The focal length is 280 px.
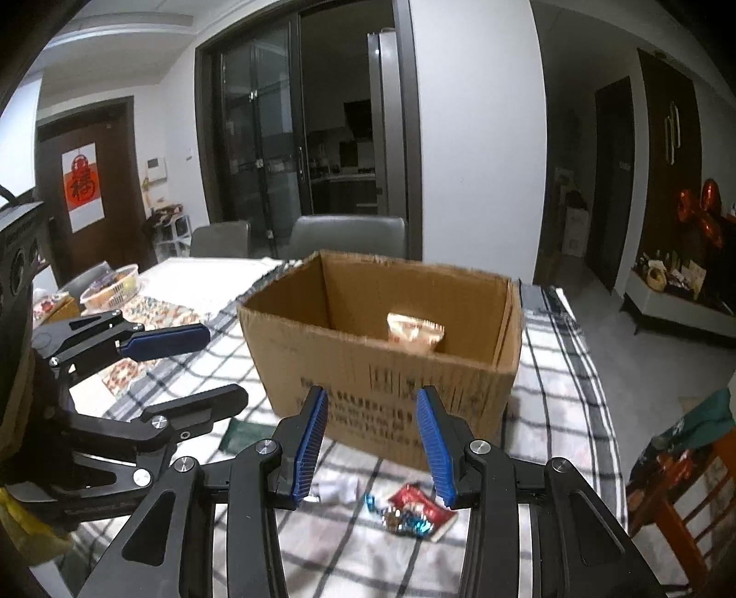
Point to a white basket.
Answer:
(115, 289)

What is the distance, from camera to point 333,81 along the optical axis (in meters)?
2.725

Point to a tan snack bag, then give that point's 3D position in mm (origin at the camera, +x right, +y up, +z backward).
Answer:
[414, 334], at (49, -20, -323)

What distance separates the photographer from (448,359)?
163mm

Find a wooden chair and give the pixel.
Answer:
(679, 540)

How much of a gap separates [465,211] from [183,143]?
6.854 feet

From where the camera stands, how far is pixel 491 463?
6.9cm

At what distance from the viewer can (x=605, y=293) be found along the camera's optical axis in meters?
1.976

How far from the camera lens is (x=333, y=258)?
337 mm

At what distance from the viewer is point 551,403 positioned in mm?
295

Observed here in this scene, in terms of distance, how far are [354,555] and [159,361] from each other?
456mm

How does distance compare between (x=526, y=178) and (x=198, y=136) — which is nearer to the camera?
(x=526, y=178)

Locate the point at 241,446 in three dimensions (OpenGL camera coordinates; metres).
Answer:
(-0.144, -0.143, -0.265)

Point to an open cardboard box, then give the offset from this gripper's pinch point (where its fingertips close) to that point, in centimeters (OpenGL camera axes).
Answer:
(391, 382), offset (1.2, -0.8, -6.1)

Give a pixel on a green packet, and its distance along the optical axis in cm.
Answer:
[242, 435], 27.8 cm

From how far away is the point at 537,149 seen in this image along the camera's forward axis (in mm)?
948

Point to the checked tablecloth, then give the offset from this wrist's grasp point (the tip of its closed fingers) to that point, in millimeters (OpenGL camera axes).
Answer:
(548, 414), offset (213, -82, -153)

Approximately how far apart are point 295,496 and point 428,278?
26.3 centimetres

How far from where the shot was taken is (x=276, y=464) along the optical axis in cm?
7.3

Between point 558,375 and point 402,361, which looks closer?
point 402,361

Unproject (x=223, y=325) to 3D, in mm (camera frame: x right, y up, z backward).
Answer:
(-292, -18, -502)

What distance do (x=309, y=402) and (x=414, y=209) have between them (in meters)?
1.370

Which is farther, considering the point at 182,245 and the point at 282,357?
the point at 182,245
